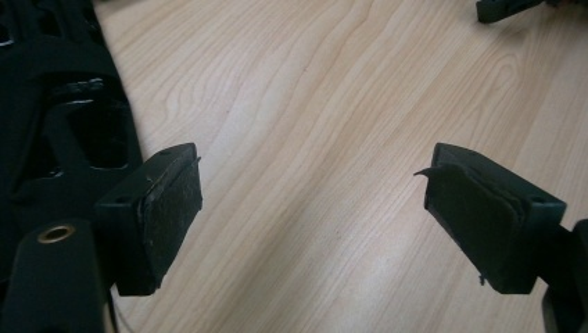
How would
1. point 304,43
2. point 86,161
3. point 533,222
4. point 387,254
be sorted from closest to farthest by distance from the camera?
point 533,222 → point 86,161 → point 387,254 → point 304,43

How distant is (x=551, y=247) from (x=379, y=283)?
0.358 ft

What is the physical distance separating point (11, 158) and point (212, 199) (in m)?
0.096

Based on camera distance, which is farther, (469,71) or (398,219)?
(469,71)

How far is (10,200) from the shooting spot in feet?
0.451

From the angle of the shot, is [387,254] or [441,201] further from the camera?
[387,254]

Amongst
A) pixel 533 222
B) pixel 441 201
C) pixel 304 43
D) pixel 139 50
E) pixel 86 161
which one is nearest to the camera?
pixel 533 222

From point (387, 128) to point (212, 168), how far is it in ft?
0.377

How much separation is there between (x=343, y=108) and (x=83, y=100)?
0.152 metres

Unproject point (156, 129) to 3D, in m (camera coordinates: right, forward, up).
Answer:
(-0.082, 0.177, 0.022)

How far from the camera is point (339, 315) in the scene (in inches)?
6.11

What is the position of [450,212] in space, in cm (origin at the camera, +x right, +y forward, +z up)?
(4.8, 9.2, -1.4)

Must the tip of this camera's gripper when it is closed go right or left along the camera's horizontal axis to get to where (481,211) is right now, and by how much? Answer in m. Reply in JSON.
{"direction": "right", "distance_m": 0.039}

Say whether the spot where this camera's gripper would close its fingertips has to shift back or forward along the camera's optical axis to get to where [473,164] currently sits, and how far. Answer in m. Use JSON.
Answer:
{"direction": "back", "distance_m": 0.027}

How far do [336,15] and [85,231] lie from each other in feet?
0.735

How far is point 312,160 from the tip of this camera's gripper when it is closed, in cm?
7.3

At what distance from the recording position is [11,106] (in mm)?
155

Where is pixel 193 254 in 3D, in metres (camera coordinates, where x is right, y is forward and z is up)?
(-0.052, 0.156, -0.046)

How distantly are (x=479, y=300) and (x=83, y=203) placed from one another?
21.3 centimetres

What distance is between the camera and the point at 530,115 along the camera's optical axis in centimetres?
22.2

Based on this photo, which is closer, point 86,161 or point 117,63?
point 86,161

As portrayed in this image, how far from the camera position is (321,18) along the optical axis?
0.744ft

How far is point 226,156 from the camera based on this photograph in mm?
178

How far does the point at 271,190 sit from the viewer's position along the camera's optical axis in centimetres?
17.4

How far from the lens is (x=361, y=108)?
0.663 ft

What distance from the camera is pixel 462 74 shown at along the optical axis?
0.746 ft

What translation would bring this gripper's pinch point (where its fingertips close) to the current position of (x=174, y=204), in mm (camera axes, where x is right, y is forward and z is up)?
(-43, -28, -9)
